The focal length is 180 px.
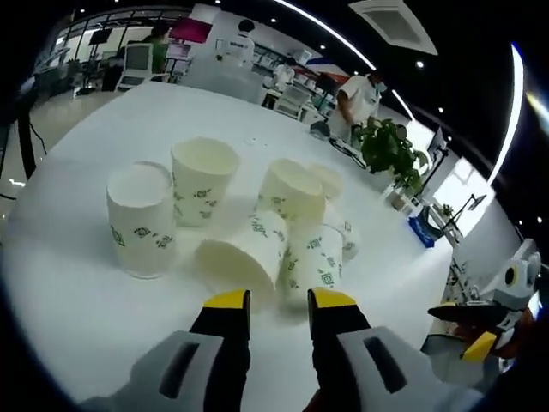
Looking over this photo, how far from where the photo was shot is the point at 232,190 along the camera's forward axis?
276 millimetres

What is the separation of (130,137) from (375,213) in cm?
65.6

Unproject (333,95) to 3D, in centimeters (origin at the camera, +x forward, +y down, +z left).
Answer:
(342.2, -247.6, -123.9)

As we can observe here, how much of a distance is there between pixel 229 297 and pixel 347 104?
1665 millimetres

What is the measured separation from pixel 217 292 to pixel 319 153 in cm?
64.0

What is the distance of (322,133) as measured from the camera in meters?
0.895

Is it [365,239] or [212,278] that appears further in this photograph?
[365,239]

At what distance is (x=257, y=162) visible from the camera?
381 millimetres

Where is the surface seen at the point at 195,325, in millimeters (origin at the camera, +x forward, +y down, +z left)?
(65, 56, 39)

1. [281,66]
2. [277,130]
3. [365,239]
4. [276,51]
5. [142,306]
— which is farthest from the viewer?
[276,51]

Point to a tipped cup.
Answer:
(242, 256)

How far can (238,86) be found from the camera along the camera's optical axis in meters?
0.822

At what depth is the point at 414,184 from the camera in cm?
62.1

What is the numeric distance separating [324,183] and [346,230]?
0.077 meters

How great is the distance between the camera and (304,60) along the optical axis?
152.78 inches

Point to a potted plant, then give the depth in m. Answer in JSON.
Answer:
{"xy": [390, 148], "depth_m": 0.592}

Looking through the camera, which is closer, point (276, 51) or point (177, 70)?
point (177, 70)

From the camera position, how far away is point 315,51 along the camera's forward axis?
390.2cm

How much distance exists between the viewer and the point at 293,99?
2572mm

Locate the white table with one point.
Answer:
(69, 292)
